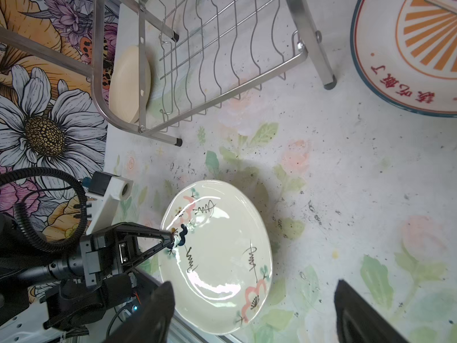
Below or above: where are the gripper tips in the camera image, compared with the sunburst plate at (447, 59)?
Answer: In the camera image, the gripper tips are below the sunburst plate at (447, 59).
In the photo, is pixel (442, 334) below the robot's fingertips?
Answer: Yes.
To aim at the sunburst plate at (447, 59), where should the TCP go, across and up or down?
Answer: Adjust 7.5in to the right and 4.0in up.
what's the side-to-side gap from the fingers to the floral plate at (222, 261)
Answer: Just about 2.0in to the left.
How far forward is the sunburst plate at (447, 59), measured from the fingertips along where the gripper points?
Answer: Close to 6.1in.
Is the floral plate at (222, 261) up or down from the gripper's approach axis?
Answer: Move the gripper down.
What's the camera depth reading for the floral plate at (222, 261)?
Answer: It's roughly 12.8in from the lens.
